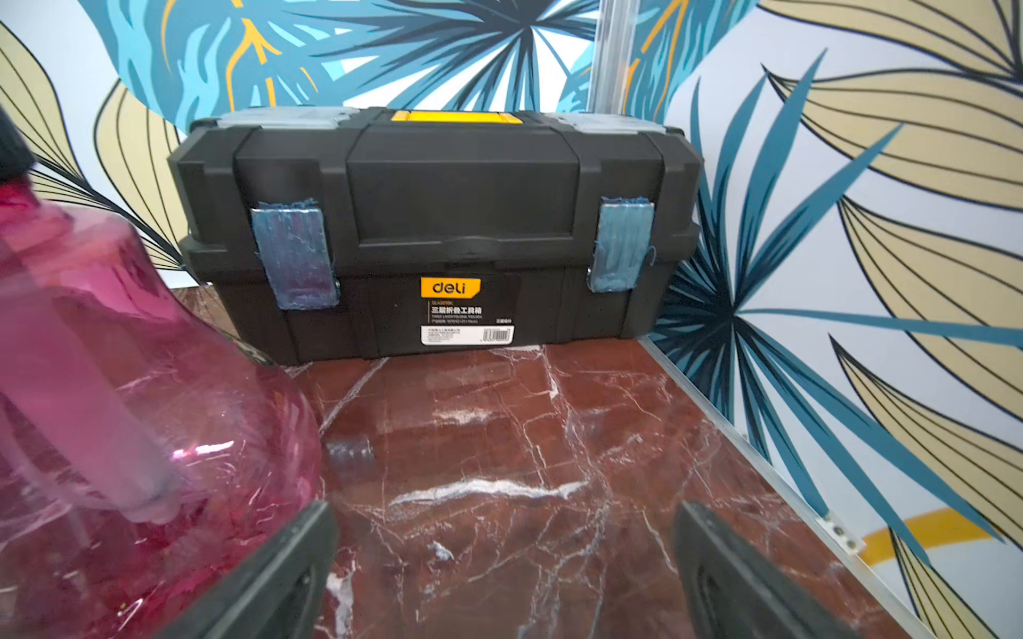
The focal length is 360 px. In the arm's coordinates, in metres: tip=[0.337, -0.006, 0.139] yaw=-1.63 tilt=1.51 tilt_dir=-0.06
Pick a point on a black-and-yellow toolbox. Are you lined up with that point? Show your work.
Black-and-yellow toolbox: pixel (459, 220)
Where the gripper would land if lowered vertically: below the picture
Offset right in the picture ~ -0.035 m
Offset up in the picture ~ 0.215 m
Picture right, in the arm's axes = (cos(yaw), sin(yaw)) = (cos(-1.63), sin(-1.63)) = (-0.059, -0.998)
Picture up, in the arm's axes = (-sin(yaw), cos(yaw)) = (0.998, -0.059)
Move = offset right * picture right + offset up * picture up = -0.035 * (-0.059, -0.998) + 0.215 * (0.998, -0.059) = (0.217, 0.022) m
Goal = tip + move = (0.337, -0.006) + (0.217, 0.022) = (0.554, 0.016) m
Distance to move = sqrt(0.217**2 + 0.022**2) = 0.218 m
Lined up (within 0.02 m)? 0.218 >= 0.02, so no
